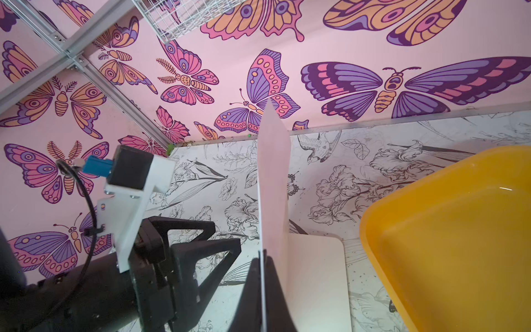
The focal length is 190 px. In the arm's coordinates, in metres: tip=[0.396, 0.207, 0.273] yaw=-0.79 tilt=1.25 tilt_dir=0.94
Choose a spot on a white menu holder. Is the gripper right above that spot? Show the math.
White menu holder: pixel (308, 257)
Spot straight below the gripper: (337, 322)
Gap right in the picture ≈ -0.022 m
Gap up in the picture ≈ 0.077 m
Picture right, in the arm's axes = (cos(yaw), sin(yaw)) = (cos(-0.79), sin(-0.79)) = (0.704, -0.710)
Picture up, in the arm's axes = (-sin(yaw), cos(yaw)) = (0.710, 0.704)
Move = gap right · picture right + gap up · picture up = -0.022 · (0.704, -0.710) + 0.077 · (0.710, 0.704) = (0.039, 0.070) m
Goal = tip + move = (0.396, 0.207) + (0.039, 0.070) = (0.435, 0.277) m
Length of the move = √(0.039² + 0.070²) = 0.080 m
Lined up (within 0.02 m)? 0.080 ≥ 0.02, so no
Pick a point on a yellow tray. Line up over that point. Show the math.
Yellow tray: pixel (445, 234)
Spot straight below the gripper: (337, 322)
Gap right in the picture ≈ 0.173 m
Gap up in the picture ≈ 0.088 m
Picture right, in the arm's axes = (cos(yaw), sin(yaw)) = (cos(-0.79), sin(-0.79)) = (0.704, -0.710)
Picture up, in the arm's axes = (-sin(yaw), cos(yaw)) = (0.710, 0.704)
Move = gap right · picture right + gap up · picture up = 0.173 · (0.704, -0.710) + 0.088 · (0.710, 0.704) = (0.184, -0.061) m
Goal = tip + move = (0.396, 0.207) + (0.184, -0.061) = (0.580, 0.146) m
Length of the move = √(0.184² + (-0.061)²) = 0.194 m
Lined up before moving (within 0.02 m)? 0.194 ≥ 0.02, so no
